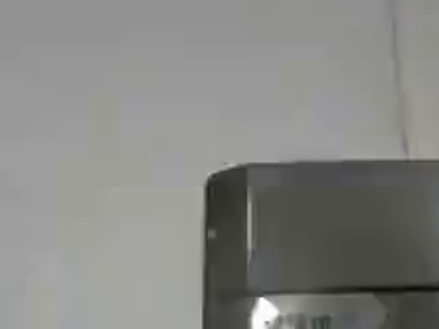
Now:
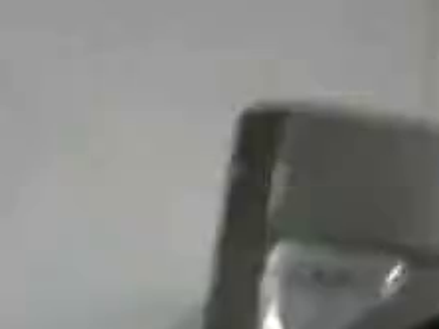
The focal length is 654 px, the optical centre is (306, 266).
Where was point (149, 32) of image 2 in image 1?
[123, 108]
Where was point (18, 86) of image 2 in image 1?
[7, 180]
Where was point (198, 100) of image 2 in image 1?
[180, 163]
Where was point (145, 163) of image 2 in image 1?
[138, 233]
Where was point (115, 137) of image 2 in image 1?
[106, 213]
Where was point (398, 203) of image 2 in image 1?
[369, 241]
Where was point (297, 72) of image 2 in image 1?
[271, 120]
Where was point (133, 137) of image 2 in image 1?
[123, 210]
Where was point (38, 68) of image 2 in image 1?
[24, 160]
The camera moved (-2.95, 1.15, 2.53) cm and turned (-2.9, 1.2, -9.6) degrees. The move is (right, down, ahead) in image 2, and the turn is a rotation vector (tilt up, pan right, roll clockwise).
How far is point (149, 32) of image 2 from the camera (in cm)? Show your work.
Match in image 1: (123, 108)
Lens distortion: small
Corrected for the turn = (123, 108) rotated by (2.9, -1.2, 9.6) degrees = (138, 41)
Disparity in x = 138 - 149 = -11 px
Pixels from centre = 138 - 306 = -168 px
Depth = (focal length · move right - pixels from centre · move ahead) / disparity = (654 · (-2.95) - (-168) · 2.53) / (-11) = (-1929.3 - (-425.04)) / (-11) = -1504.26 / (-11) = 136.8 cm
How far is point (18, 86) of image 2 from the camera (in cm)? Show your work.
Match in image 1: (7, 180)
Lens distortion: small
Corrected for the turn = (7, 180) rotated by (2.9, -1.2, 9.6) degrees = (9, 94)
Disparity in x = 9 - 18 = -9 px, too small to triangulate
Depth by eye ≈ 128.2 cm
